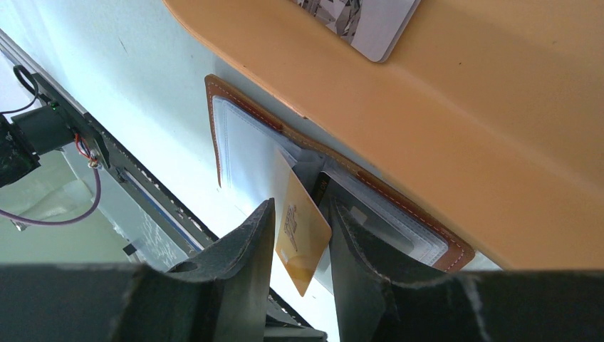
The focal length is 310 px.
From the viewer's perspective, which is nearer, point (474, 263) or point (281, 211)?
point (474, 263)

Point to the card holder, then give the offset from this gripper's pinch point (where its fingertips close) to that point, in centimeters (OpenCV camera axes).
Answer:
(212, 121), offset (-5.4, -4.7, 3.6)

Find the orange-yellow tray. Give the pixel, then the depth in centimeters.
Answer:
(463,121), 9.3 centimeters

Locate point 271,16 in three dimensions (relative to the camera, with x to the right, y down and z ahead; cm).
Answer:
(-1.2, -5.5, 10.9)

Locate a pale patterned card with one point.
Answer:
(363, 21)

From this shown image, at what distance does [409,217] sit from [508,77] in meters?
0.064

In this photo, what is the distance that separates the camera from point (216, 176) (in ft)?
0.811

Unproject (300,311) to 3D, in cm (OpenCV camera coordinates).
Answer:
(-0.4, 12.9, 28.2)

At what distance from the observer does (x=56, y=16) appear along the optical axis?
0.300 metres

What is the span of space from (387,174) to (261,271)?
1.97 inches

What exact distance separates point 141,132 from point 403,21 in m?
0.299

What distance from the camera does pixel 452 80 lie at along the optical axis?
9.2 cm

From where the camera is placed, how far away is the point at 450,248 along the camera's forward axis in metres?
0.124

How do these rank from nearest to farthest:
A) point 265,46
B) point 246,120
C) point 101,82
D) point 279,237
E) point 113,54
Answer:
1. point 265,46
2. point 246,120
3. point 279,237
4. point 113,54
5. point 101,82

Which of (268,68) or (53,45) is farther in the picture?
(53,45)

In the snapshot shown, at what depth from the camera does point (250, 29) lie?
10.1 cm

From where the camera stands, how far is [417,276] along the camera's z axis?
6.5cm

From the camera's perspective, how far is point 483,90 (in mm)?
89

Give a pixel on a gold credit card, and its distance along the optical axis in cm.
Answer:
(303,239), 16.1 cm

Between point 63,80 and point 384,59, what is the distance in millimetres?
484

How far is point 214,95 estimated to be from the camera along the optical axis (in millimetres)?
168
